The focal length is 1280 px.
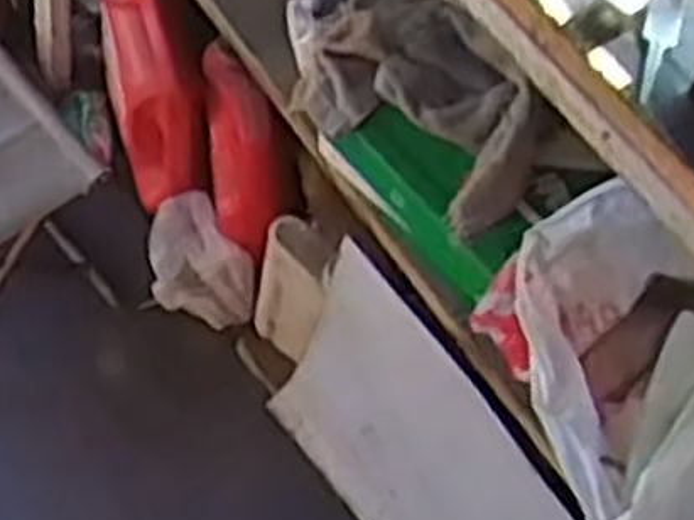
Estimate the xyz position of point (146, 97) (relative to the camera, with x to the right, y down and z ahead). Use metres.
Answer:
(-0.205, -0.167, 1.294)

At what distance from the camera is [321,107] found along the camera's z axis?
3.262ft

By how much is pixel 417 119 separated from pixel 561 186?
11.5 centimetres

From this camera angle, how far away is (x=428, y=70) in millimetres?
961

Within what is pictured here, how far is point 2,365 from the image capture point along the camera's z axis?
1337mm

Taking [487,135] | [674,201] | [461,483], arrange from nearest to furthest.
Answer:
[674,201] < [487,135] < [461,483]

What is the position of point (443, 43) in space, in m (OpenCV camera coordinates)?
(0.071, -0.161, 0.956)

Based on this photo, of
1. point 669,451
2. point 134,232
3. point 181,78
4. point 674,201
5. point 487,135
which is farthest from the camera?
point 134,232

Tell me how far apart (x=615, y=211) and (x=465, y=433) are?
339 mm

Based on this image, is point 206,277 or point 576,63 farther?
point 206,277

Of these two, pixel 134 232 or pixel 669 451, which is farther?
pixel 134 232

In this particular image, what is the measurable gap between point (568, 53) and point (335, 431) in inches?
26.45

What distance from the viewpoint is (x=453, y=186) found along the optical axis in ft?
3.094

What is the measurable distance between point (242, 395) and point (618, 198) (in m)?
0.663

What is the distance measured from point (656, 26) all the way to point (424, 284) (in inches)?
15.58

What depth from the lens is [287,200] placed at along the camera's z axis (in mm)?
1287

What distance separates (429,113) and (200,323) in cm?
51.8

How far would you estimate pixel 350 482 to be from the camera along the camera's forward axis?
4.327 feet

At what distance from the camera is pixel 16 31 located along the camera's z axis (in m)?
1.447

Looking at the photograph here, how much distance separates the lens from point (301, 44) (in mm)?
1029

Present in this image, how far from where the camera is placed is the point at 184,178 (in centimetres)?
136.8

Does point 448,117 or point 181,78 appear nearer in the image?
point 448,117

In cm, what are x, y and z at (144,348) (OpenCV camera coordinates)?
(-22.0, 9.7, 137.8)
